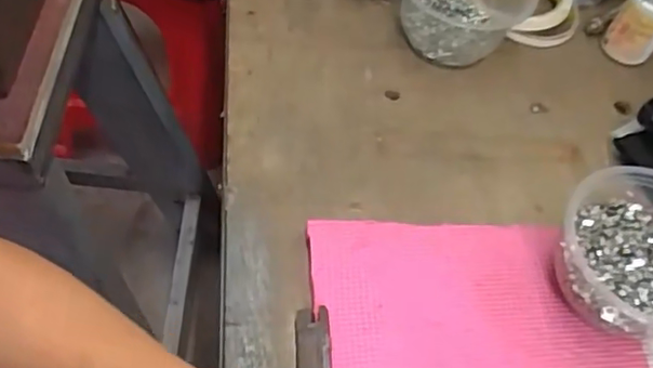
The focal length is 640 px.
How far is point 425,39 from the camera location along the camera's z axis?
0.57 meters

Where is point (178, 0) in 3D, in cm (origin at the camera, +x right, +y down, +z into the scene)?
(-23.3, -28.3, 99.2)

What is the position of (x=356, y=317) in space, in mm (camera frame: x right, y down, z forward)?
(18, 88, 412)

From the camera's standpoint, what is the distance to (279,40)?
1.874 ft

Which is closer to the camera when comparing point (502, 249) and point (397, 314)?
point (397, 314)

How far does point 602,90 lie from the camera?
0.59m

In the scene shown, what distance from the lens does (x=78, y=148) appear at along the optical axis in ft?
4.17

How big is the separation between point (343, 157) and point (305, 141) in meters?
0.03

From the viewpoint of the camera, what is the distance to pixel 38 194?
1.869 ft

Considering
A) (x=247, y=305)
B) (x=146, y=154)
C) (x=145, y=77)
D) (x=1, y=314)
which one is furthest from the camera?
(x=146, y=154)

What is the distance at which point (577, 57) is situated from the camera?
0.61 metres

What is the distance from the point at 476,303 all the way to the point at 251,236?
162 mm

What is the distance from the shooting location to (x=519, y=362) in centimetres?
41.3

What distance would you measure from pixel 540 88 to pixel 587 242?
188 millimetres

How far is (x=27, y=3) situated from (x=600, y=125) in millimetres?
567

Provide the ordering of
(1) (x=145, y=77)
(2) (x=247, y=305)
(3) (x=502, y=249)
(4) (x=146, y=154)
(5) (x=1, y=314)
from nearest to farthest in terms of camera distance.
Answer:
(5) (x=1, y=314)
(2) (x=247, y=305)
(3) (x=502, y=249)
(1) (x=145, y=77)
(4) (x=146, y=154)

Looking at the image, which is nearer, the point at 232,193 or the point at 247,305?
the point at 247,305

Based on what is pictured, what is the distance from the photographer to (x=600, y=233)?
0.44 metres

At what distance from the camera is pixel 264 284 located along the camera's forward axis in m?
0.43

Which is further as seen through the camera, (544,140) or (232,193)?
(544,140)

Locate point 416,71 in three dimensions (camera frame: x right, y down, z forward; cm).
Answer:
(7.7, -9.7, 56.9)

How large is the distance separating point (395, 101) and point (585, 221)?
18.3 centimetres

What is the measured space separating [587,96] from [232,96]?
1.022 feet
